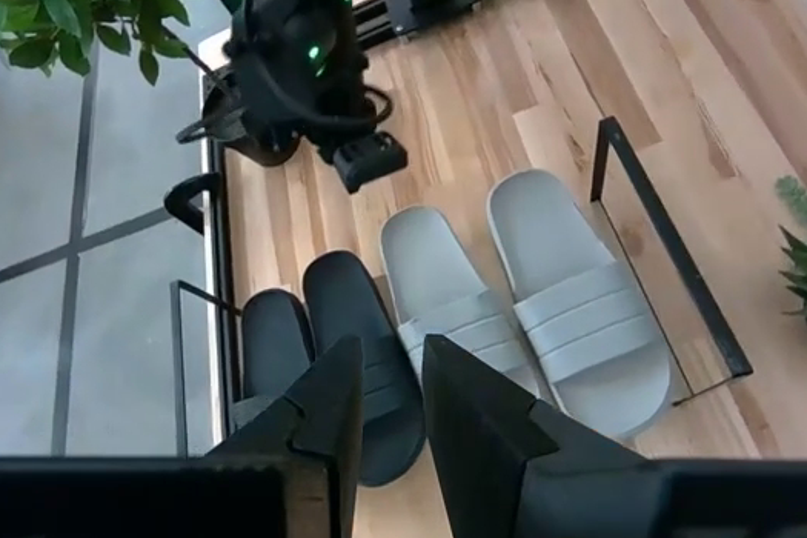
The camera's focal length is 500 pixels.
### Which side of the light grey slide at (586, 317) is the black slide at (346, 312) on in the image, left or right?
left

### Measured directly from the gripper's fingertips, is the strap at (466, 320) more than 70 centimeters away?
no

